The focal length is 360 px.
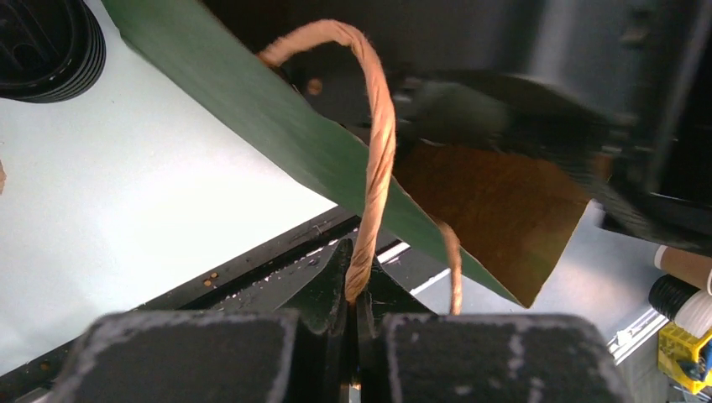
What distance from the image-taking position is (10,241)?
29.2 centimetres

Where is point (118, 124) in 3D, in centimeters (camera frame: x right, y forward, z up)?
(-20.3, 30.3, 6.6)

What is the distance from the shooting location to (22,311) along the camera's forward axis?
1.007 feet

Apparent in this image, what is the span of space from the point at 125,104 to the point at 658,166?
35.3 centimetres

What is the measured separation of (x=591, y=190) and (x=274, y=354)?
0.11 metres

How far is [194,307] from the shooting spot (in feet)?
1.22

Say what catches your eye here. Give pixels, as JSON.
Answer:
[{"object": "twisted paper-cord handle", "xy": [378, 143]}, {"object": "green paper bag", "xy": [253, 110]}]

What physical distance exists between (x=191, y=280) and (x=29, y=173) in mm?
158

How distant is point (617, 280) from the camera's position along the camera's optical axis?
682mm

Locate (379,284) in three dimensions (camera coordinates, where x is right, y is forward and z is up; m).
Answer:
(0.006, 0.094, -0.021)

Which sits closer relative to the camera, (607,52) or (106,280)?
(607,52)

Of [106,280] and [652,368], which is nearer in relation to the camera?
[106,280]

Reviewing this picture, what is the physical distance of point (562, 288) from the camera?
616mm

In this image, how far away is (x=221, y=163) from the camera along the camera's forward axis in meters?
0.34

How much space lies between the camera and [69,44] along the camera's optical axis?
8.96 inches

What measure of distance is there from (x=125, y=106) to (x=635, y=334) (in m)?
0.97

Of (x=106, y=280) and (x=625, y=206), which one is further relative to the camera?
(x=106, y=280)

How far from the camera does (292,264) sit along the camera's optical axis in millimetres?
400
